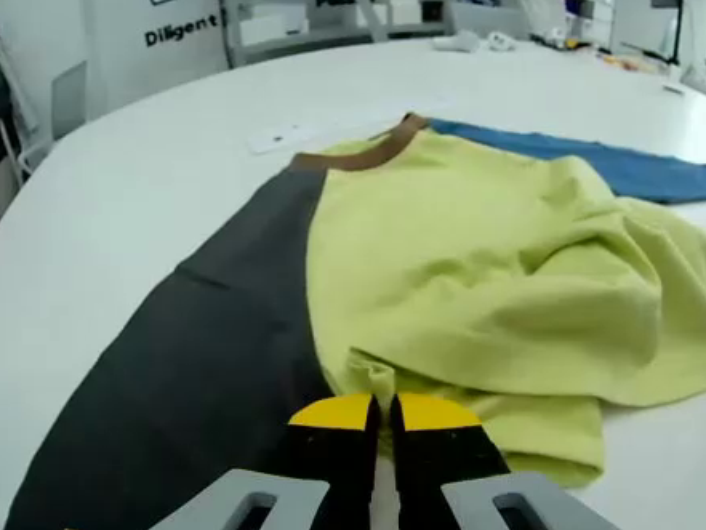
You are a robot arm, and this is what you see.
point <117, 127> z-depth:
53 cm
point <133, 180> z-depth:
32 cm
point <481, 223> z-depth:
20 cm
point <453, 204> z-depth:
22 cm
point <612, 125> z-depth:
35 cm
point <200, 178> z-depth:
30 cm
